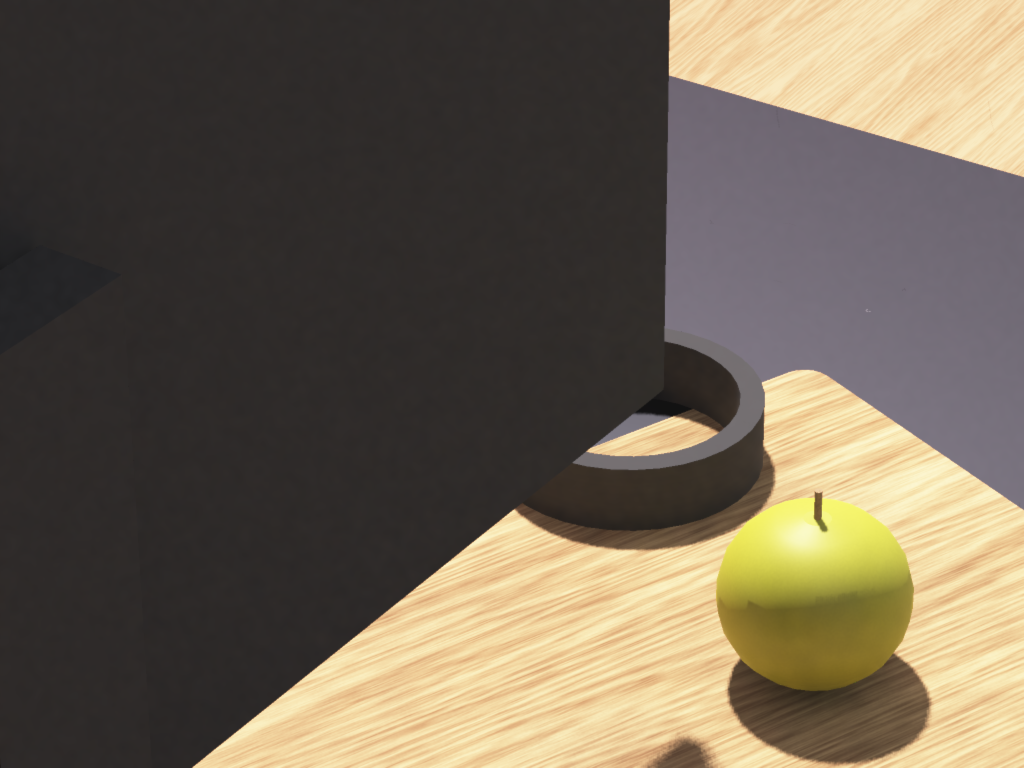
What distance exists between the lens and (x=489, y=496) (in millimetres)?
1236

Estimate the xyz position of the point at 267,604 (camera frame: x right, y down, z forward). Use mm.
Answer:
(-66, 59, 1152)

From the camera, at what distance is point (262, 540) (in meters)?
1.14

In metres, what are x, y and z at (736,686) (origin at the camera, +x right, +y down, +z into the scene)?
(0.070, 0.095, 1.339)

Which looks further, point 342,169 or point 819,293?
point 819,293

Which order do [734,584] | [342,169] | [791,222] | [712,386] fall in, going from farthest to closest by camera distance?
[791,222], [712,386], [734,584], [342,169]

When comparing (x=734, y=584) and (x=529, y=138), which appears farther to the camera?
(x=734, y=584)

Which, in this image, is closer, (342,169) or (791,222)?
(342,169)

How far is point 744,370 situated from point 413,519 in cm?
27.6

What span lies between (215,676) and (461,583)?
0.26 m

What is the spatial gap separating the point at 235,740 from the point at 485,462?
14.6 centimetres

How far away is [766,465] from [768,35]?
168.2 centimetres

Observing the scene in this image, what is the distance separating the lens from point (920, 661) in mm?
1350

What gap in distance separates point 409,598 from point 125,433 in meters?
0.37

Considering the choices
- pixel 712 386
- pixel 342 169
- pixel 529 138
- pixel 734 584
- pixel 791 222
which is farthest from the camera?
pixel 791 222

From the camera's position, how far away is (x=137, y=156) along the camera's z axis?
1.04m

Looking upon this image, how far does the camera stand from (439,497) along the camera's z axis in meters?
1.21

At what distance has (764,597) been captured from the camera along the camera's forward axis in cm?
130.7

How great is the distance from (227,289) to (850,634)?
296 mm

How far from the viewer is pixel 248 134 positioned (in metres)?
1.08

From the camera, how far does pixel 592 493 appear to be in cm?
140.8

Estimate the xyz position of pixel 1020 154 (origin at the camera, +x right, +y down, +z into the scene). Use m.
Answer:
(0.351, -0.158, 2.948)

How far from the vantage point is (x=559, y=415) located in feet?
4.12
